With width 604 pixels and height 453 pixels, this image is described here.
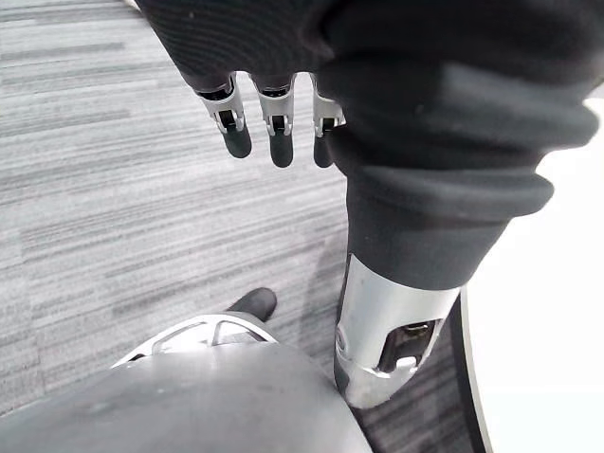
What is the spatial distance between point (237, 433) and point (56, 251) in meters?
0.588

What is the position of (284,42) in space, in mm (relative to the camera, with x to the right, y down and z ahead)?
(-4, -47, 75)

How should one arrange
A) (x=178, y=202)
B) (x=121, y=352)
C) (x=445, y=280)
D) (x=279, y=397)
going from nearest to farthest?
(x=445, y=280) < (x=279, y=397) < (x=121, y=352) < (x=178, y=202)

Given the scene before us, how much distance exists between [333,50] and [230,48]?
36 mm

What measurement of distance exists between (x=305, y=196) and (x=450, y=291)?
0.598m

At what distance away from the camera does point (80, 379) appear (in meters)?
0.466

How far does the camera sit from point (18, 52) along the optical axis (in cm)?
65.0

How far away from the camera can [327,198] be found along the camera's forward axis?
0.678m

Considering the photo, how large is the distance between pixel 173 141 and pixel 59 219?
0.261 m

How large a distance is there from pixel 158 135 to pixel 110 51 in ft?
0.841

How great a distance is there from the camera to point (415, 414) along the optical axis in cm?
54.4

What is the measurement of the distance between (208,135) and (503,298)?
2.086ft

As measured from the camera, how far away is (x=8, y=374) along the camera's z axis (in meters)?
0.448

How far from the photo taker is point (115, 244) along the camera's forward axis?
1.795 feet

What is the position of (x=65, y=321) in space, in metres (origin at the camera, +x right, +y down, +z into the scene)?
(-0.397, 0.161, 0.490)

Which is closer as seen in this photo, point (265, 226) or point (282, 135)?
point (282, 135)

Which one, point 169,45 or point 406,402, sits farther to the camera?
point 406,402

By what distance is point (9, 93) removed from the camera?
0.611m

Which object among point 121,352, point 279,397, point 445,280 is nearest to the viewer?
point 445,280

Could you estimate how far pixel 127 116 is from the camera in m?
0.648

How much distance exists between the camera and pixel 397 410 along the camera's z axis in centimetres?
54.0

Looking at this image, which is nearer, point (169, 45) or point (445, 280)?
point (445, 280)

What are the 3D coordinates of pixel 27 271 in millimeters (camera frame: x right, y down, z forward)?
(-473, 78, 504)
